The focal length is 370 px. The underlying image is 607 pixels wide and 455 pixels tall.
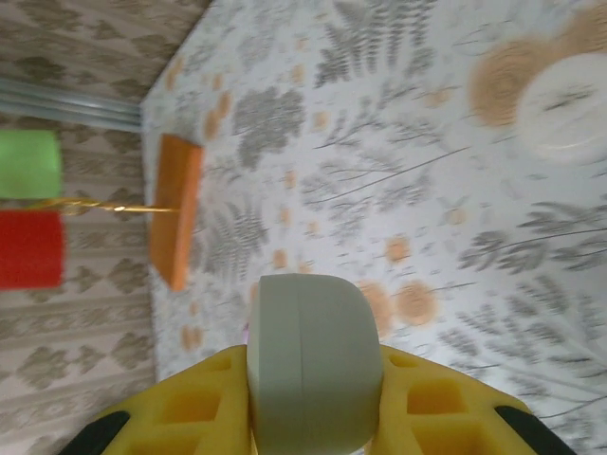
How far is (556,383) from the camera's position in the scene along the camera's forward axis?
18.4 cm

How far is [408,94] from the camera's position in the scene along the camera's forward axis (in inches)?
9.86

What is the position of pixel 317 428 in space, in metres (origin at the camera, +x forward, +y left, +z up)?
(0.077, -0.002, -0.042)

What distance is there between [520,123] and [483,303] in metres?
0.100

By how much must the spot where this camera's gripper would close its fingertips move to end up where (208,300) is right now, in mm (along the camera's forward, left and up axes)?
(391, 130, -61)

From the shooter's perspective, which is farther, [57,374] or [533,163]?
[57,374]

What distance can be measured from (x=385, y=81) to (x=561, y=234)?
0.153 m

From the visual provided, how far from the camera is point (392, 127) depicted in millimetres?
261

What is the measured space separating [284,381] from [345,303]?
0.023 m

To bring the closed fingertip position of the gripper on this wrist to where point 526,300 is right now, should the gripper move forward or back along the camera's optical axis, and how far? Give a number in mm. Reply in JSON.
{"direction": "forward", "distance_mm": 101}

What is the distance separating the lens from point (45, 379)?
61.0cm

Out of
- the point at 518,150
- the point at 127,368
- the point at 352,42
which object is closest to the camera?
the point at 518,150

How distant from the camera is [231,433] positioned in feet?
0.210

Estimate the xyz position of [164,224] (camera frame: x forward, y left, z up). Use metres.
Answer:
(0.561, 0.215, 0.005)

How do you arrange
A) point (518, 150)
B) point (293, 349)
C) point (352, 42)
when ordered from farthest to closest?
point (352, 42) → point (518, 150) → point (293, 349)

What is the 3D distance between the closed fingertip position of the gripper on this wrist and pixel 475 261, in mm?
158

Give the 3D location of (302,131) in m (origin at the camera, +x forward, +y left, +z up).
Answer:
(0.336, 0.004, 0.087)

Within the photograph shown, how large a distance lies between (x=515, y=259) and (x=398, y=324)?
0.091 meters

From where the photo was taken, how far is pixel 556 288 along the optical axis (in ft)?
0.604

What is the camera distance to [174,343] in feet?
1.895

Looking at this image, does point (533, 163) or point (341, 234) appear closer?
point (533, 163)

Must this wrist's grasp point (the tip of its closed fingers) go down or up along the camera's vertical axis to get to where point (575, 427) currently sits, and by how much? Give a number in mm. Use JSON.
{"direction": "down", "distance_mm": 61}

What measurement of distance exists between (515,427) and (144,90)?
781 millimetres

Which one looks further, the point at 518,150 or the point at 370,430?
the point at 518,150

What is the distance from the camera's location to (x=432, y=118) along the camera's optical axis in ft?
0.776

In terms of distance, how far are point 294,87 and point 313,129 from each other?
0.052 metres

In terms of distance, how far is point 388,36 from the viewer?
0.263 meters
